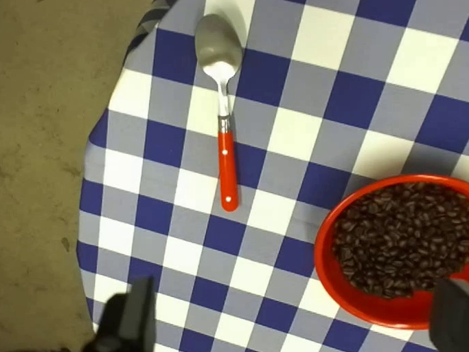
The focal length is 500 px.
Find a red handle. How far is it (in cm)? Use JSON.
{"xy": [224, 137], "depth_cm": 47.5}
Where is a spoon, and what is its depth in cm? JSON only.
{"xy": [218, 46], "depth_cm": 42.0}
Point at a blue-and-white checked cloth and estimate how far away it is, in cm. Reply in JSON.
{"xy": [465, 84], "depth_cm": 40.6}
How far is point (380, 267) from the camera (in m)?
0.490
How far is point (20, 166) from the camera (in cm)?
148.4
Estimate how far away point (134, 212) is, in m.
0.564
